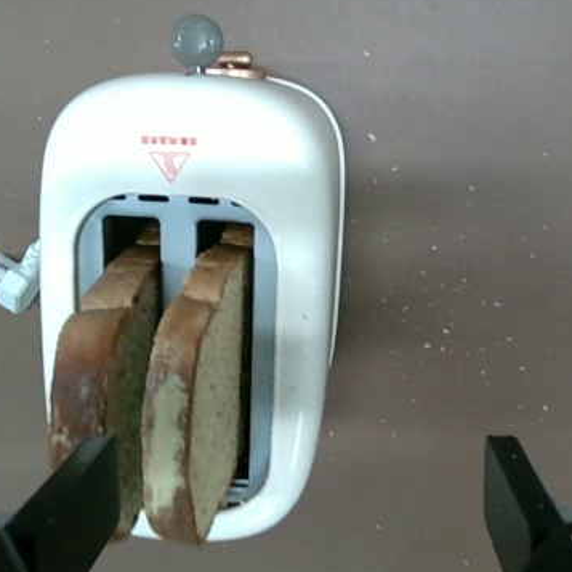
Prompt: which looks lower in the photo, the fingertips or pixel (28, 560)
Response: In the photo, pixel (28, 560) appears lower than the fingertips.

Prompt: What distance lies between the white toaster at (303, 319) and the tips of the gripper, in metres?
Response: 0.112 metres in a straight line.

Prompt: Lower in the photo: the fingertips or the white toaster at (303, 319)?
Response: The fingertips are lower in the photo.

